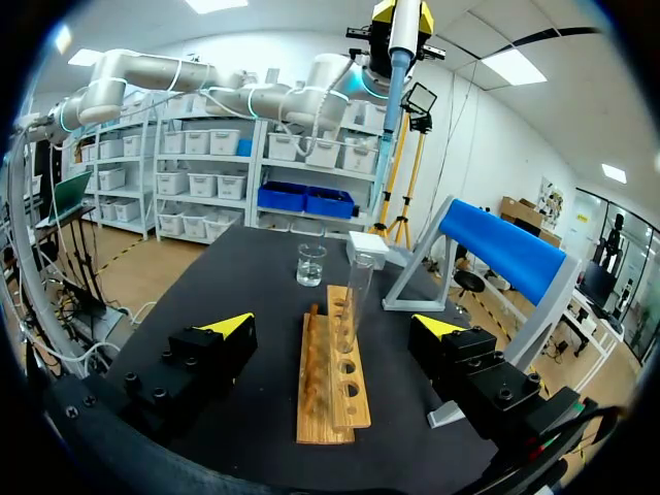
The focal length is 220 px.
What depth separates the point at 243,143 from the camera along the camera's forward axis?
1685mm

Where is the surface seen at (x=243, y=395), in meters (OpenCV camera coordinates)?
(-0.121, 0.204, 0.217)

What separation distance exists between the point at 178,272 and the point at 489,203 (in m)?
3.869

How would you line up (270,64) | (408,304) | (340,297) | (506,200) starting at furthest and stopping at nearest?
1. (506,200)
2. (270,64)
3. (408,304)
4. (340,297)

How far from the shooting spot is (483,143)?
2247 millimetres

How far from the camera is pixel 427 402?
24.0 centimetres

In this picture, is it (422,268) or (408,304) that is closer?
(408,304)

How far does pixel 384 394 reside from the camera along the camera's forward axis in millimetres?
256

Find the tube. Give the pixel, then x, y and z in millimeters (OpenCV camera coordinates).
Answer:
(358, 293), at (23, 49, 203)

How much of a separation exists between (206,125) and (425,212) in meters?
2.826

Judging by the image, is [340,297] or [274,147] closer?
[340,297]

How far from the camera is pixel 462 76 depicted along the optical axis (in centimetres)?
186.7

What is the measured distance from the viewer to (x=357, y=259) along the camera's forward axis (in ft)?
0.647

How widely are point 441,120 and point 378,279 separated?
251.2 cm

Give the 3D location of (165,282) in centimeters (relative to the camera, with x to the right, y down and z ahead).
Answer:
(-138.8, 33.1, 136.7)

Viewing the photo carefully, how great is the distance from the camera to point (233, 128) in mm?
1941

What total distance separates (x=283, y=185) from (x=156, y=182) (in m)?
1.446

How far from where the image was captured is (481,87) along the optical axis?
1.904 m
